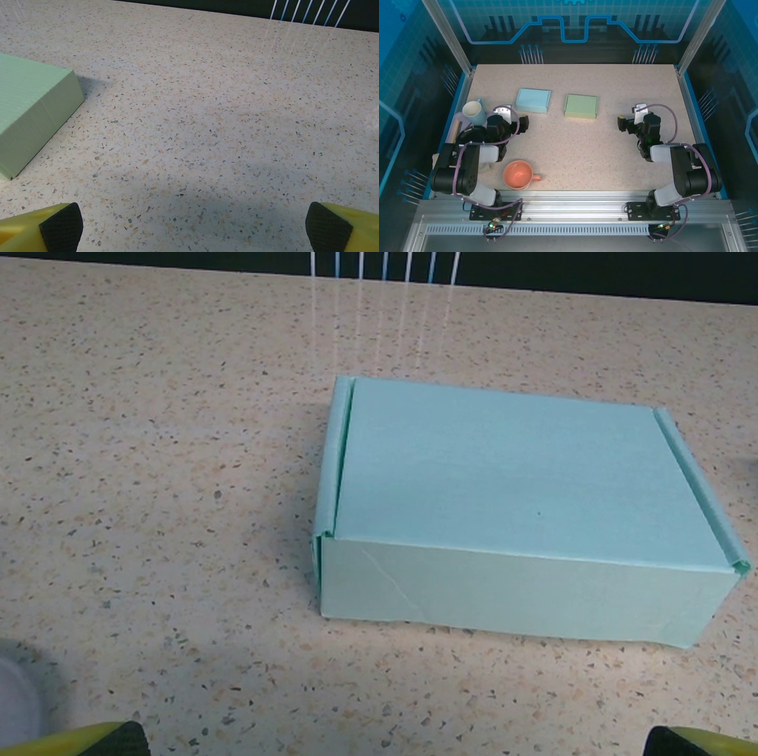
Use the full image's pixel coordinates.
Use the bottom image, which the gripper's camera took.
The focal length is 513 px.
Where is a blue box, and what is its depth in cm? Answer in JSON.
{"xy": [520, 507], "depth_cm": 18.5}
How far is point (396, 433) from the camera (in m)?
0.206
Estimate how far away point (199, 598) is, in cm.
19.9
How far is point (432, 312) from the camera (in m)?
0.372
